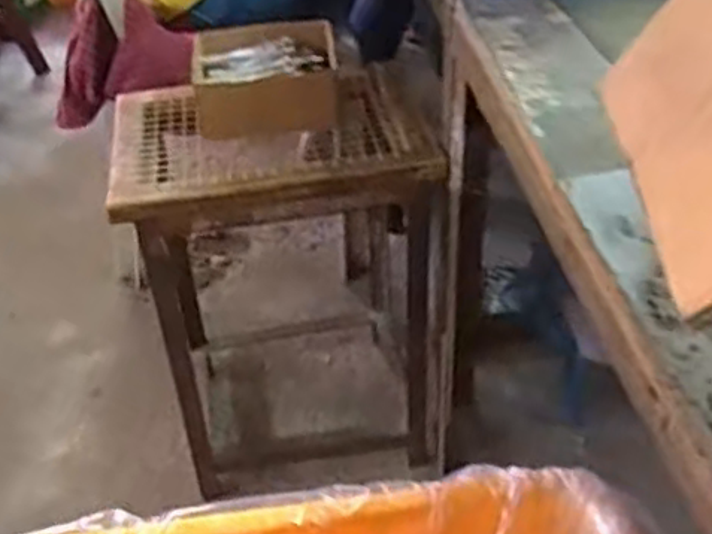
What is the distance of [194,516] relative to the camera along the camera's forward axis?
49.3 cm

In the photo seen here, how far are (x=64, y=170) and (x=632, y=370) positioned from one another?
4.685 ft

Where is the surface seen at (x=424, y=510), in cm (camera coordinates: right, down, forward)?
(4.0, 14.3, 50.5)

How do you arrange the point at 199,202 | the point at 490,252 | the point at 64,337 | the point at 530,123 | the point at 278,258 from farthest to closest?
the point at 278,258, the point at 64,337, the point at 490,252, the point at 199,202, the point at 530,123

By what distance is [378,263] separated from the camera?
4.128 feet

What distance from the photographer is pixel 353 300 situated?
1.505m

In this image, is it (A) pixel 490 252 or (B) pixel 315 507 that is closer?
(B) pixel 315 507

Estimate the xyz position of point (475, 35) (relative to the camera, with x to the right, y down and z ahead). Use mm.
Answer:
(95, -187, 706)

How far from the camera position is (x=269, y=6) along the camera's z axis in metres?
1.202

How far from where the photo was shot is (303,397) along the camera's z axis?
1257 mm

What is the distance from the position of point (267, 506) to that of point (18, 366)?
979 mm

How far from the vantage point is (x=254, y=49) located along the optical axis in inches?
38.56

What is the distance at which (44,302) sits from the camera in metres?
1.475

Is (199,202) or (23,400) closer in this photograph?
(199,202)

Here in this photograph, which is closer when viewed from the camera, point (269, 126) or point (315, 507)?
point (315, 507)

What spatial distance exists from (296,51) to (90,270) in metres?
0.744

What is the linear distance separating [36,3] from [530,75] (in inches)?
92.53

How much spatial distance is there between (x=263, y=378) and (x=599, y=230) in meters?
0.873

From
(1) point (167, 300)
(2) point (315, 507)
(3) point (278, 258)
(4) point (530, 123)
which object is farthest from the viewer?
(3) point (278, 258)

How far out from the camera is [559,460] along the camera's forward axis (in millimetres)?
1148

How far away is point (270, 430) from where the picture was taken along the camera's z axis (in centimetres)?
123.6

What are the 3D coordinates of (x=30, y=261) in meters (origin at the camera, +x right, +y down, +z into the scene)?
(-0.596, -0.010, 1.537)

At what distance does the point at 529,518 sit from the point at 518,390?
65.3 cm
